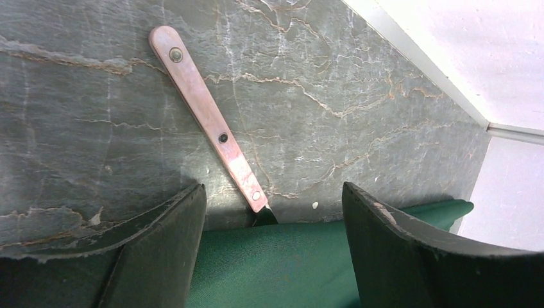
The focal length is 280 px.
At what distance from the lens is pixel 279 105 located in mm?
175

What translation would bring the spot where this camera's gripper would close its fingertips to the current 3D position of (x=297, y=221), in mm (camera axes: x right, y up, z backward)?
(19, -34, -72)

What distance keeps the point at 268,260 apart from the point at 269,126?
8.6cm

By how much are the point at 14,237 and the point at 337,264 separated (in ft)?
0.739

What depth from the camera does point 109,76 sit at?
0.110m

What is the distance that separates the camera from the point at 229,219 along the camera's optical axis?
0.569 ft

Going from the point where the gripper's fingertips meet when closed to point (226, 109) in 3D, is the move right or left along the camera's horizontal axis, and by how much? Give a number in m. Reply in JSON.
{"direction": "left", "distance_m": 0.025}

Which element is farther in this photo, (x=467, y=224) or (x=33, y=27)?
(x=467, y=224)

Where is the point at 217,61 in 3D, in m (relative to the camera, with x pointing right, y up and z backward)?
(-0.030, 0.047, -0.139)

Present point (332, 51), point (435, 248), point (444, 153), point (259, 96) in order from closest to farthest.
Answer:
point (435, 248) < point (259, 96) < point (332, 51) < point (444, 153)

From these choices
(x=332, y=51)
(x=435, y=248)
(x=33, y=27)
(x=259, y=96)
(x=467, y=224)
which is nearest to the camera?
(x=435, y=248)

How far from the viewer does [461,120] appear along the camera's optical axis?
449mm

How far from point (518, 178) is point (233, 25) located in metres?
0.787

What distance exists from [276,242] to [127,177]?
9.7cm

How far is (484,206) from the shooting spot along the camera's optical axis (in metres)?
0.685

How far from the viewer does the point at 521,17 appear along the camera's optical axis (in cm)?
21.4

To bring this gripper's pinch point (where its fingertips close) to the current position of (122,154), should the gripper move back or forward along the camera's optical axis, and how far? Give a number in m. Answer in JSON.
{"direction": "back", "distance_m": 0.028}

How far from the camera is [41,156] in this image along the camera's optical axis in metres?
0.103

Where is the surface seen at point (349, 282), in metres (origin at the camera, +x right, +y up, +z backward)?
(0.079, -0.139, -0.300)

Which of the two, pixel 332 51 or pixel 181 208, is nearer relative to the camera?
pixel 181 208

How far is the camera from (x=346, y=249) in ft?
0.825

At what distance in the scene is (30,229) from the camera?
10.6 centimetres

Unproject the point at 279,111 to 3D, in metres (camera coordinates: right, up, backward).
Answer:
(0.002, 0.028, -0.176)

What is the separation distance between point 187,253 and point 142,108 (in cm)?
6.6

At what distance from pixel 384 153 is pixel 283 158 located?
0.489 feet

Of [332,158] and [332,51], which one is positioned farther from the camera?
[332,158]

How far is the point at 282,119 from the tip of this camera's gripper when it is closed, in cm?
5.2
